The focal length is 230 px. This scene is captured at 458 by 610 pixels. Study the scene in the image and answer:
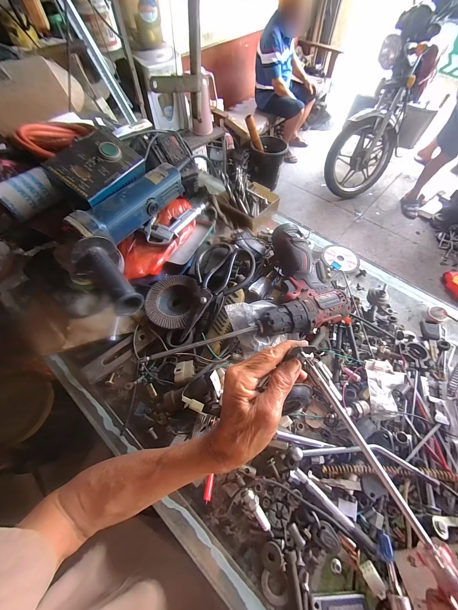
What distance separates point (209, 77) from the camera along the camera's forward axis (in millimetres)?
1474

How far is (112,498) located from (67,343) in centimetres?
23.9

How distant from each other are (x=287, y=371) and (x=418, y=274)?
6.656ft

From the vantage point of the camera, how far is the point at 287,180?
2230 mm

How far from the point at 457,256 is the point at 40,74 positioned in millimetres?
2574

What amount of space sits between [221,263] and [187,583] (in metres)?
0.489

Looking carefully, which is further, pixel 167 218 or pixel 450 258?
pixel 450 258

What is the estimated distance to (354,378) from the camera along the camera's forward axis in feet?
1.122

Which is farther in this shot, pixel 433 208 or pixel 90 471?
pixel 433 208

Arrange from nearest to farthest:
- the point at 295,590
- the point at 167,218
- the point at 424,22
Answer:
1. the point at 295,590
2. the point at 167,218
3. the point at 424,22

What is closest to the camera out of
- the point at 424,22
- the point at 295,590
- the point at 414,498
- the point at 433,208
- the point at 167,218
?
the point at 295,590

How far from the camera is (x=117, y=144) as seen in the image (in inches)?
16.21

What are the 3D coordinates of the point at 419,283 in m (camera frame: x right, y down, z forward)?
(1.384, -0.156, 1.668)

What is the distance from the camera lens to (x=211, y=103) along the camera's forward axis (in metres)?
1.644

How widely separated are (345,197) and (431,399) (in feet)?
7.431

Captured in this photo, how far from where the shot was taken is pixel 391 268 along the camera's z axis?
174.7 cm

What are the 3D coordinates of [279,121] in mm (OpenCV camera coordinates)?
(504, -1842, 2301)

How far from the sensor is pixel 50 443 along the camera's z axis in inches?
39.40

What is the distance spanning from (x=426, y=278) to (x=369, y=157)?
42.84 inches

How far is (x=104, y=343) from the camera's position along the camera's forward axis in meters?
0.356

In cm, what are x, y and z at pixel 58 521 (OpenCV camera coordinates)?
(-17.5, 22.2, 23.6)

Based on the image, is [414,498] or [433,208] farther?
[433,208]

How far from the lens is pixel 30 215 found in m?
0.455
